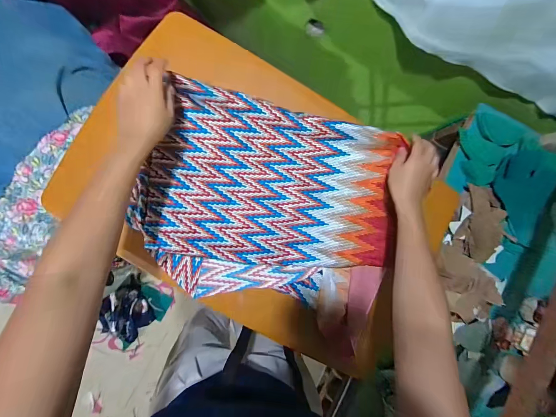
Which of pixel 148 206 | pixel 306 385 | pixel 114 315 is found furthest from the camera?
pixel 114 315

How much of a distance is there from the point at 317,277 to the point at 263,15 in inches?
35.98

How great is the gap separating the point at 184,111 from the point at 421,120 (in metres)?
0.90

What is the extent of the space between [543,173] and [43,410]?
3.318 feet

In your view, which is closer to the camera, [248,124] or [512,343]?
[248,124]

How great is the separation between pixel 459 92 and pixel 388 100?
0.824 ft

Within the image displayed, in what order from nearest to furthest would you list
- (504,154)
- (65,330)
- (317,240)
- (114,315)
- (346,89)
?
(65,330), (317,240), (504,154), (346,89), (114,315)

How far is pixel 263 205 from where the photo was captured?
0.54 meters

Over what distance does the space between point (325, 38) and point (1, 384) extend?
1.04 metres

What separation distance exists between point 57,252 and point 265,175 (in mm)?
356

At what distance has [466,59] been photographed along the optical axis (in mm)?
721

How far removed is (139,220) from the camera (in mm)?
495

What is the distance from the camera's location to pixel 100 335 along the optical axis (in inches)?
47.16

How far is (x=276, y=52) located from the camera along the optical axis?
3.354ft

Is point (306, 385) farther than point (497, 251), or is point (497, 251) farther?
point (497, 251)

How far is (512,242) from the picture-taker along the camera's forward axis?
0.70 m

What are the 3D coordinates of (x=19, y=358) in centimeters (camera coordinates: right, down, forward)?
(-21.1, 12.2, 22.1)

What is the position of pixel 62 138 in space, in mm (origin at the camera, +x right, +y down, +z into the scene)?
(-486, -157, 609)

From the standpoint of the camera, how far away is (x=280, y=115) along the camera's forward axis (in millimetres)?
512

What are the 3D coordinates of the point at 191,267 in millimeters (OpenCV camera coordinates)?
(-169, 116, 526)

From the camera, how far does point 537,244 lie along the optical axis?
0.74 m

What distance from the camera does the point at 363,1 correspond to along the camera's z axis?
0.73 metres

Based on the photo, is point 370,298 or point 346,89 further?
point 346,89
